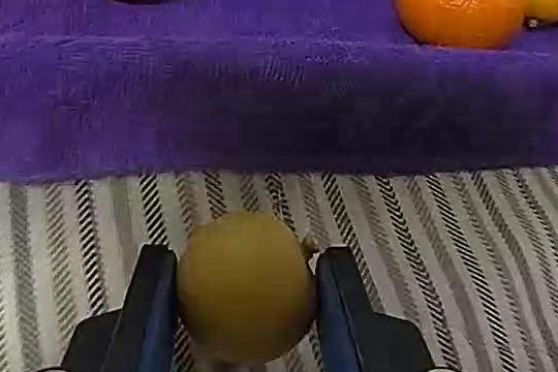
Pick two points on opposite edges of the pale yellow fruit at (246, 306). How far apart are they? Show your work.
True size ≈ 2.8 cm
Edges: (246, 212), (246, 363)
Size in pixels = 363 - 212 = 151 px
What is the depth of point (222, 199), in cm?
15.3
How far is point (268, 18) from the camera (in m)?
0.188
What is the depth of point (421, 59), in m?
0.145
